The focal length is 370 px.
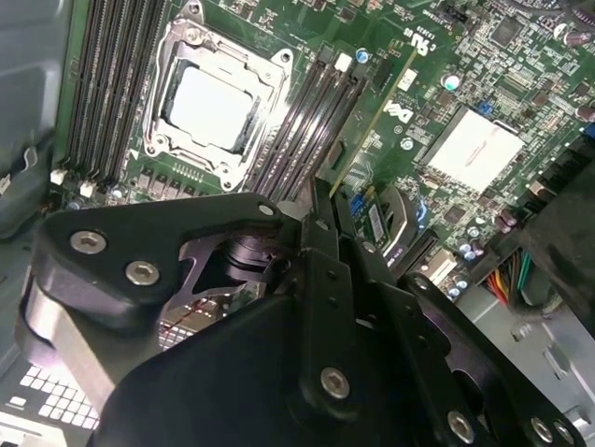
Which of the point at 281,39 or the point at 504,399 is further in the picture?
the point at 281,39

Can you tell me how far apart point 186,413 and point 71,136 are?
24.6 cm

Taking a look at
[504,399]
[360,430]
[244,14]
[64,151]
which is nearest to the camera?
[360,430]

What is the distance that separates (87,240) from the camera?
0.233 feet

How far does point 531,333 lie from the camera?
0.236m

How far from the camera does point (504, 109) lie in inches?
8.83

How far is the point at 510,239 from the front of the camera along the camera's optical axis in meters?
0.256

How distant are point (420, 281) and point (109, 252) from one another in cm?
9.3

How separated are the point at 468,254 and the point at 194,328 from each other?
219 millimetres

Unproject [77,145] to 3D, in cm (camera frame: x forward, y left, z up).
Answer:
(24.9, 14.9, 5.3)

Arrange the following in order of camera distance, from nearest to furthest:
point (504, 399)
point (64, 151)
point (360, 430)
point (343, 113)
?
point (360, 430) < point (504, 399) < point (343, 113) < point (64, 151)

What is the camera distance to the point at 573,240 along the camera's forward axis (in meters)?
0.204

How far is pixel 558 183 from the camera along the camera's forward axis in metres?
0.237

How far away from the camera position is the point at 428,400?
0.224 feet

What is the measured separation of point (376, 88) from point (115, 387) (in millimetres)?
207

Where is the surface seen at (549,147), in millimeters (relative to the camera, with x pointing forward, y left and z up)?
(235, -162, 49)

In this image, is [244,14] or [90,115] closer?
[244,14]

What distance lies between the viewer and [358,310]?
4.26 inches

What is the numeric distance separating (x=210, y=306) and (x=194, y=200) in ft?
0.736

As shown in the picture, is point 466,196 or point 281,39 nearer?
point 281,39

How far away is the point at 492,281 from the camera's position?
262mm

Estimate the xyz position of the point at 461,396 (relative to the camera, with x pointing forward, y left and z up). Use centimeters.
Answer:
(7.4, -3.3, -3.5)

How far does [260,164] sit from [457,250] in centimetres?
16.2
